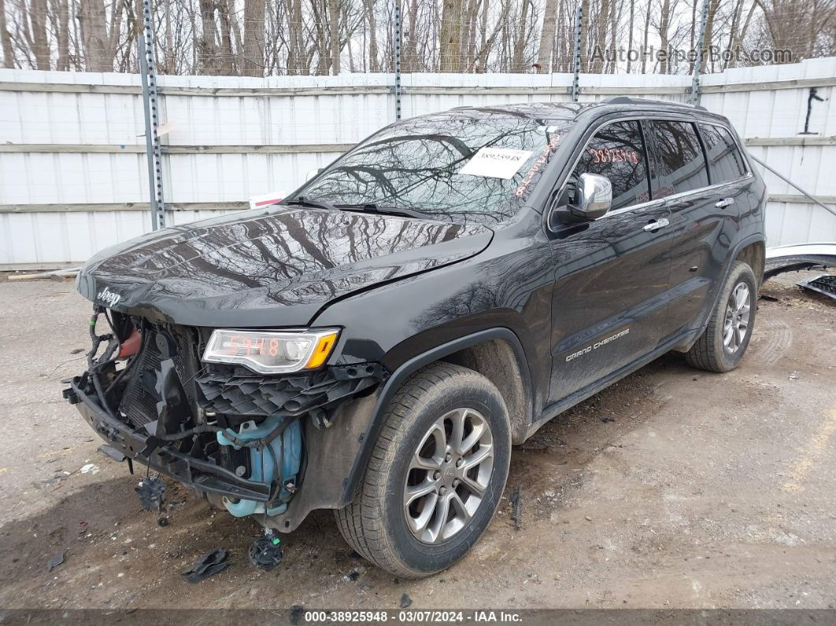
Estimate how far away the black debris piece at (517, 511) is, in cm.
311.7
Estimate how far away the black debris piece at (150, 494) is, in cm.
265.2
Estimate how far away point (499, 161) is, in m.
3.236
